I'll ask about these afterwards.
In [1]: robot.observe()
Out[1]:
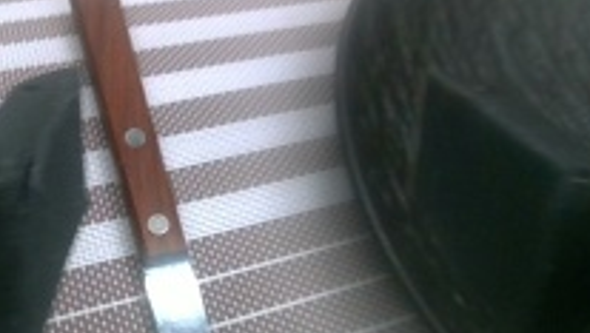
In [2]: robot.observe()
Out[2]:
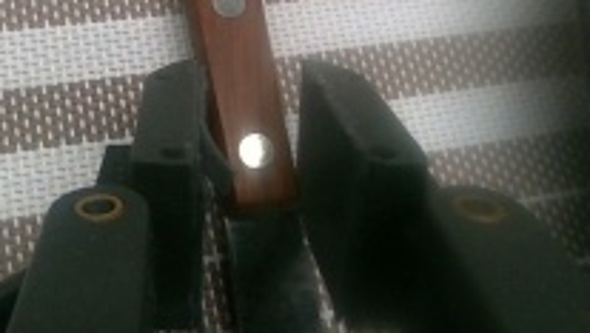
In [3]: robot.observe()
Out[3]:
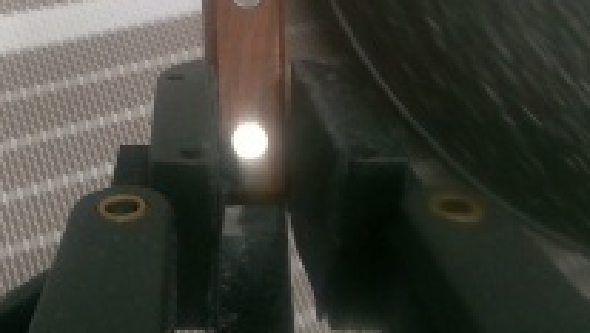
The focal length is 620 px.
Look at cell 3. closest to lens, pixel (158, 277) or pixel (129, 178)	pixel (158, 277)
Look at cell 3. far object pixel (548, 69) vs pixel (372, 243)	pixel (548, 69)
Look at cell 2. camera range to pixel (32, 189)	9.9cm
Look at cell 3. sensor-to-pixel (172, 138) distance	8.1cm
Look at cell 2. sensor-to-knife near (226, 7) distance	10.8cm
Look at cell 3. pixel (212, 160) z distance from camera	7.9cm
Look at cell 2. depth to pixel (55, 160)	10.1cm
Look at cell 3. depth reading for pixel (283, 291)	9.4cm
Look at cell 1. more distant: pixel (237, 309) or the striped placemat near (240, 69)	the striped placemat near (240, 69)
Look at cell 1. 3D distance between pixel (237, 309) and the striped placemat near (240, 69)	8.0cm
